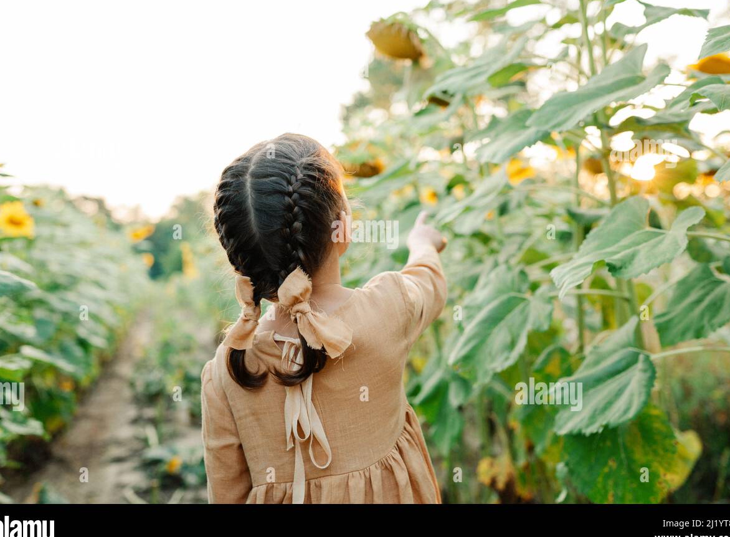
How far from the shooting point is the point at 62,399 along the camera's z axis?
294 centimetres

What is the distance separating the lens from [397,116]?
8.18 feet

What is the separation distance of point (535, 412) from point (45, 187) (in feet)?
12.6

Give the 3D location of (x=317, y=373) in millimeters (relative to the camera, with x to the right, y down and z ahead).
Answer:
(-84, 185, 1062)

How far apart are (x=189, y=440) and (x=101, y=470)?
43 cm

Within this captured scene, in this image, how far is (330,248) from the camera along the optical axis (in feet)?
3.51

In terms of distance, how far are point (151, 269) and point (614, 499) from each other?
1399cm

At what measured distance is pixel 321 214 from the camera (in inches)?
41.0

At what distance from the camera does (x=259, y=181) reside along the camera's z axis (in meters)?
1.01

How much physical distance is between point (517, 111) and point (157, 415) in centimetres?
274

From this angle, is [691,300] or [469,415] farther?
[469,415]

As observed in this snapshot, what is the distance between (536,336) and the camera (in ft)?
6.13

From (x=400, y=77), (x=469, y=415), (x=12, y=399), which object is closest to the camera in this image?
(x=12, y=399)

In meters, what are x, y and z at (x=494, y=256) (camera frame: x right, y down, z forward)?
(0.38, -0.04, 1.73)

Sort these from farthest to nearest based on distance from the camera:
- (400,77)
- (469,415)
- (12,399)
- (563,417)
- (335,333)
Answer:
1. (400,77)
2. (469,415)
3. (12,399)
4. (563,417)
5. (335,333)

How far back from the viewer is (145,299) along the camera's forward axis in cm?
895

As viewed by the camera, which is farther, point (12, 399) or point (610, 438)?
point (12, 399)

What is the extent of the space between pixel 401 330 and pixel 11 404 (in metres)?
2.11

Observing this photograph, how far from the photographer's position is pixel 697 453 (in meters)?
2.03

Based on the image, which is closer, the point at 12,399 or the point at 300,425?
the point at 300,425

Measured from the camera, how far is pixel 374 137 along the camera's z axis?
8.34ft

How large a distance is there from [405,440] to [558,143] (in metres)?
0.96
